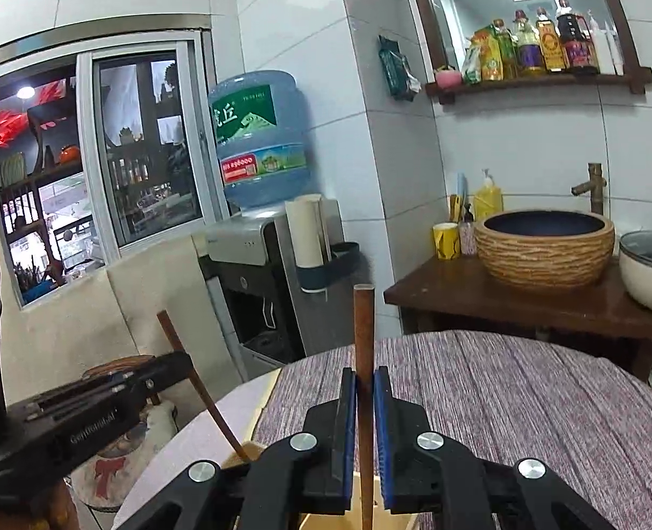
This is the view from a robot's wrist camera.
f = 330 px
farther from camera: point [113, 459] or point [366, 269]?
point [366, 269]
Could you check if point [489, 48] is closer to the camera than 50 cm? Answer yes or no.
No
what depth is point [436, 311] at
(in centimeters) Leave out the unit.
81.7
What distance separates point [349, 140] from the camera in centimeters? Leave out the unit.
86.4
